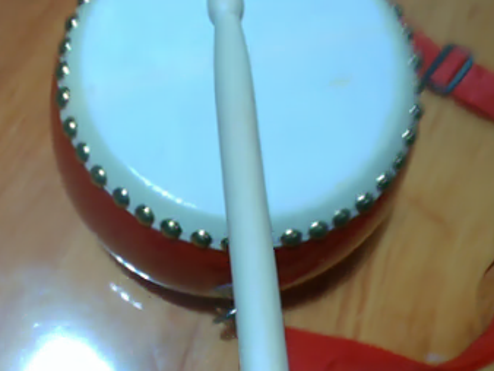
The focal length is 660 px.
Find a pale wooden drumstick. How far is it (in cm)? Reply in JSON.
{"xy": [259, 322], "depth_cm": 18.5}
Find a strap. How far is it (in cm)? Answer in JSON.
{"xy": [325, 355], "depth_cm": 35.9}
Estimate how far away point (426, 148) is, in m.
0.405
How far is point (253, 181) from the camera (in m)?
0.208
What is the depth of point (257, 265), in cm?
19.3
